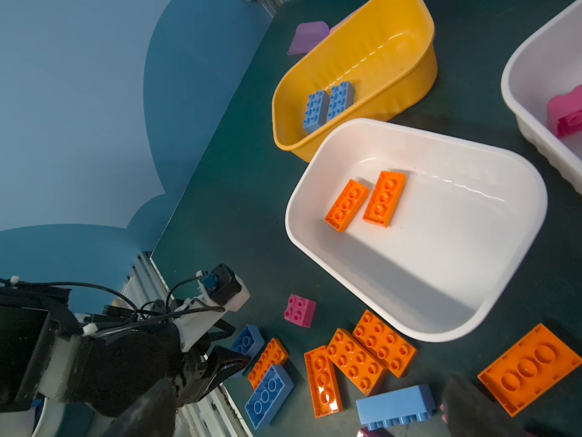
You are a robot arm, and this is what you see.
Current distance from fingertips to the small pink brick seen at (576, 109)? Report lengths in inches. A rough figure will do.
The distance from the fingertips to the small pink brick seen at (576, 109) is 12 inches.

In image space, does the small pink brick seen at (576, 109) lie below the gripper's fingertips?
No.

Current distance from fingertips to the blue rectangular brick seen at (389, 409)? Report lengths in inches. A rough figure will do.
The distance from the fingertips to the blue rectangular brick seen at (389, 409) is 8 inches.

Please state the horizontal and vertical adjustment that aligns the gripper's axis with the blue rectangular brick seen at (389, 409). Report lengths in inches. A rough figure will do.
In the gripper's frame, pointing the fingers straight at the blue rectangular brick seen at (389, 409) calls for a shift of 3 inches right and 6 inches down.

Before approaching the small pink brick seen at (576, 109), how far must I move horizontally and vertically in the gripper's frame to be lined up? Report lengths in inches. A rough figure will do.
To line the gripper up with the small pink brick seen at (576, 109) in its own frame, it should move 9 inches right and 3 inches up.

